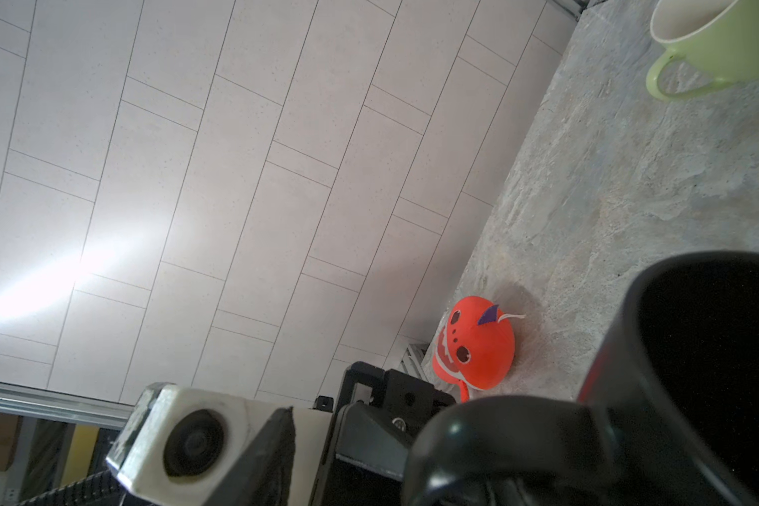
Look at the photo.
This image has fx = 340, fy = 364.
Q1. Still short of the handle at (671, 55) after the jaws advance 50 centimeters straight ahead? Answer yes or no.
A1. no

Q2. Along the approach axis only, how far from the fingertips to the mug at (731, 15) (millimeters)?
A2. 257 millimeters in the pointing direction.

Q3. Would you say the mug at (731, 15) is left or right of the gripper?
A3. Easy: right.

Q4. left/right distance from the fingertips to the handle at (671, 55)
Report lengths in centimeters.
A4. Around 28 centimeters to the right.

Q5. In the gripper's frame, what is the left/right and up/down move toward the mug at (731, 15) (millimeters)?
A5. It's 289 millimeters to the right and 113 millimeters up in the gripper's frame.

